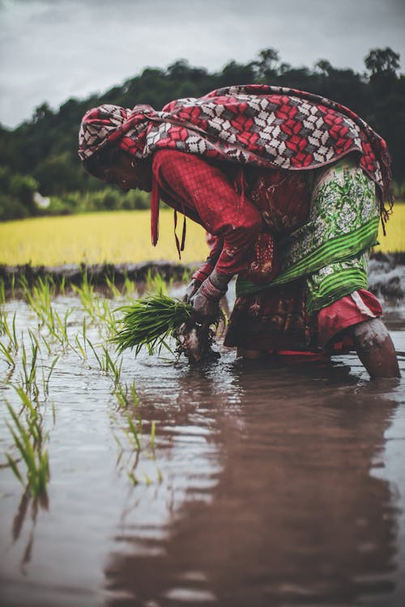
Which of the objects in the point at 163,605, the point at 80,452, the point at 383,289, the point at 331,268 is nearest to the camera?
the point at 163,605

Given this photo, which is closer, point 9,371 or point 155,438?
point 155,438

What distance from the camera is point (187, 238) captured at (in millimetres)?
6973

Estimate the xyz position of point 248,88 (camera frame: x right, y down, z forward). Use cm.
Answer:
(17, -80, 215)

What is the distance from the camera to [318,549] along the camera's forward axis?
100 centimetres

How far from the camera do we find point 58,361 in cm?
252

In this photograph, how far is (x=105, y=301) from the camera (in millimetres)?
3211

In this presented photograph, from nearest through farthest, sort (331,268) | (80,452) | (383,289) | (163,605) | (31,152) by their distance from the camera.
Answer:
(163,605) < (80,452) < (331,268) < (383,289) < (31,152)

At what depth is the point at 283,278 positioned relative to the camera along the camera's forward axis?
89.5 inches

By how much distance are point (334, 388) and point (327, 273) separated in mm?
404

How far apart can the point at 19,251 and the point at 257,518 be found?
5.51m

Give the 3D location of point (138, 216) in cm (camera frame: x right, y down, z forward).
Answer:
(-126, -173, 1138)

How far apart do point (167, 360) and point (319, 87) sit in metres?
3.98

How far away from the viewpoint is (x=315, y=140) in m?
2.02

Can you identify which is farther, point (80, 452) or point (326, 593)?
point (80, 452)

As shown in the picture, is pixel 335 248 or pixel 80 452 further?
pixel 335 248

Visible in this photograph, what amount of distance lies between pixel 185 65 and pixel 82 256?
10.8 m

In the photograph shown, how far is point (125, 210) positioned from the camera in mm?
15438

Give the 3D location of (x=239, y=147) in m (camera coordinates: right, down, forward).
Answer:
(0.13, -0.55, 2.02)

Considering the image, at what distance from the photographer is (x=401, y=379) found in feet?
6.59

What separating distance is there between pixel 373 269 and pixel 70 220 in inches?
323

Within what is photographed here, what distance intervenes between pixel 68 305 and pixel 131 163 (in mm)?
2153

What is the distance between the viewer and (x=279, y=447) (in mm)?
1440
